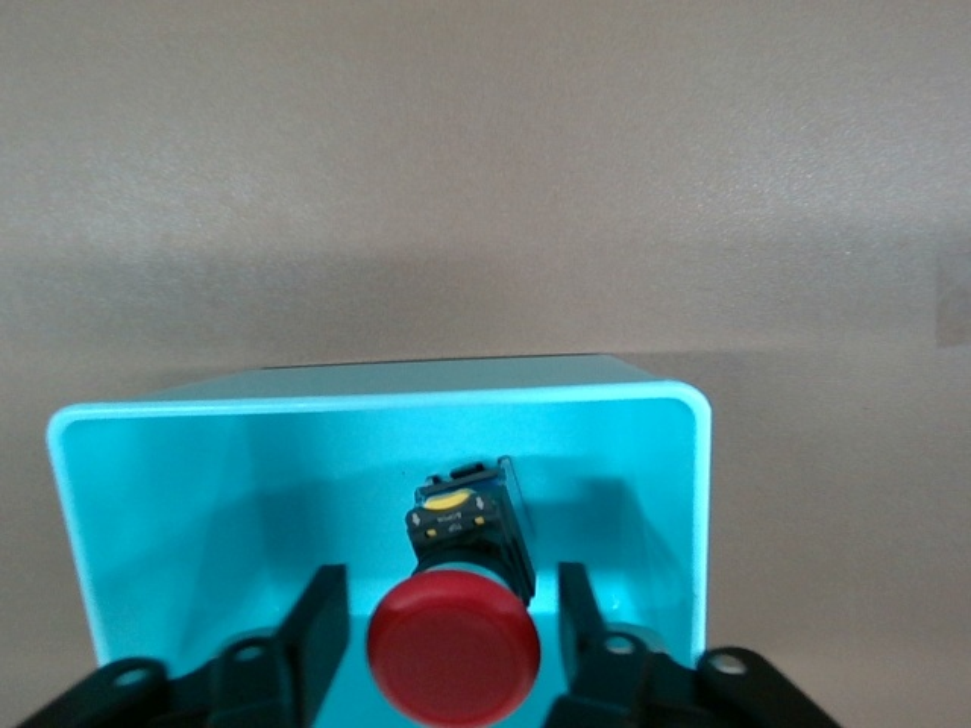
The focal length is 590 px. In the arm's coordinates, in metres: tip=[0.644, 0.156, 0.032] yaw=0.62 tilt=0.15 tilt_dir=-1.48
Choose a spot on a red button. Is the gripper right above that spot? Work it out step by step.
Red button: pixel (454, 652)
Spot straight below the gripper: (453, 592)
Gap right in the picture ≈ 0.007 m
Gap up in the picture ≈ 0.011 m, after correcting for the viewing angle (in raw pixels, the point is below the landing spot)
Picture right, in the arm's axes = (cos(yaw), sin(yaw)) = (cos(0.62), sin(0.62)) = (0.814, 0.581)
Picture up, in the arm's axes = (-sin(yaw), cos(yaw)) = (-0.581, 0.814)
Move = gap right · picture right + gap up · picture up = 0.007 · (0.814, 0.581) + 0.011 · (-0.581, 0.814) = (-0.001, 0.013) m
New position = tip + move = (0.644, 0.156) + (-0.001, 0.013) = (0.643, 0.169) m
Distance to move = √((-0.001)² + 0.013²) = 0.013 m
Lined up (within 0.02 m)? 0.013 < 0.02, so yes
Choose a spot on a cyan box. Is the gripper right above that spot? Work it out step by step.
Cyan box: pixel (381, 404)
Spot straight below the gripper: (453, 592)
Gap right in the picture ≈ -0.009 m
Gap up in the picture ≈ 0.063 m
Picture right, in the arm's axes = (cos(yaw), sin(yaw)) = (cos(0.62), sin(0.62)) = (0.814, 0.581)
Picture up, in the arm's axes = (-sin(yaw), cos(yaw)) = (-0.581, 0.814)
Move = gap right · picture right + gap up · picture up = -0.009 · (0.814, 0.581) + 0.063 · (-0.581, 0.814) = (-0.044, 0.046) m
New position = tip + move = (0.644, 0.156) + (-0.044, 0.046) = (0.600, 0.202) m
Distance to move = √((-0.044)² + 0.046²) = 0.064 m
Lined up (within 0.02 m)? 0.064 ≥ 0.02, so no
